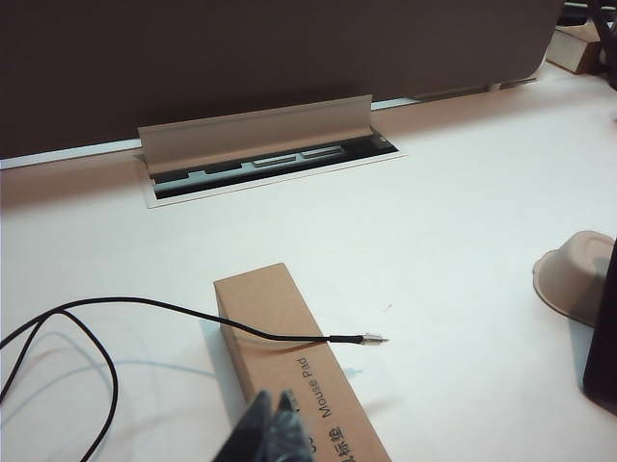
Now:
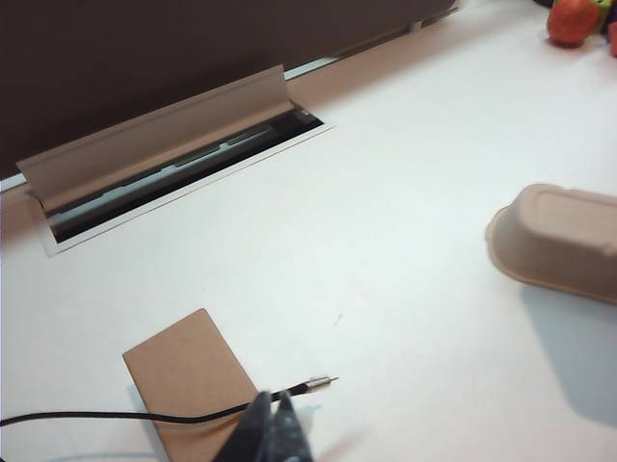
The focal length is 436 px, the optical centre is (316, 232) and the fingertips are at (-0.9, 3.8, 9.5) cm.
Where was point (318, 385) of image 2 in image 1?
[372, 339]
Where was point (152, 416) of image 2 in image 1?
[236, 324]
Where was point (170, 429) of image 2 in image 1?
[245, 342]
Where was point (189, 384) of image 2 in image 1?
[266, 313]
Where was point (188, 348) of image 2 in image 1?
[268, 288]
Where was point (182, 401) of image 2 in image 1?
[259, 324]
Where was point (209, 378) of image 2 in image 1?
[283, 312]
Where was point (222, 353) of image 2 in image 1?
[295, 297]
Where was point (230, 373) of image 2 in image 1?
[301, 313]
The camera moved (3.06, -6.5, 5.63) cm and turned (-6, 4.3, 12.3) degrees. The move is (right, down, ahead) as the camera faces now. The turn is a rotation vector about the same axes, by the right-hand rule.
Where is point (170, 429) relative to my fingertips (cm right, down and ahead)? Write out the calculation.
In image 1: (245, 342)
Lens distortion: small
With the camera's turn undone = (245, 342) rotated by (6, -4.3, -12.3) degrees = (233, 312)
Parallax in y = 312 - 429 = -117 px
Pixels from centre = 312 - 232 = 80 px
Depth = (focal length * move down - pixels from centre * move ahead) / parallax = (436 * (-6.5) - 80 * 5.63) / (-117) = (-2834 - 450.4) / (-117) = -3284.4 / (-117) = 28.1 cm
Right of the camera = (x - centre x) * depth / focal length = (170 - 316) * 28.1 / 436 = -9.4 cm
Down from the camera = (y - centre y) * depth / focal length = (429 - 232) * 28.1 / 436 = 12.7 cm
Offset = (right, down, depth) - fingertips = (-9.4, 12.7, 28.1) - (-0.9, 3.8, 9.5) = (-8.5, 8.9, 18.6) cm
Is that point where the fingertips would close? no
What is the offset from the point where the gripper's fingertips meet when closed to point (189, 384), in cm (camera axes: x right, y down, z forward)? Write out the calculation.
In image 1: (266, 313)
Lens distortion: small
With the camera's turn undone = (266, 313) rotated by (6, -4.3, -12.3) degrees = (247, 280)
Parallax in y = 280 - 384 = -104 px
Pixels from centre = 280 - 232 = 48 px
Depth = (focal length * move down - pixels from centre * move ahead) / parallax = (436 * (-6.5) - 48 * 5.63) / (-104) = (-2834 - 270.24) / (-104) = -3104.24 / (-104) = 29.8 cm
Right of the camera = (x - centre x) * depth / focal length = (189 - 316) * 29.8 / 436 = -8.7 cm
Down from the camera = (y - centre y) * depth / focal length = (384 - 232) * 29.8 / 436 = 10.4 cm
Offset = (right, down, depth) - fingertips = (-8.7, 10.4, 29.8) - (-0.9, 3.8, 9.5) = (-7.8, 6.6, 20.3) cm
Is that point where the fingertips would close? no
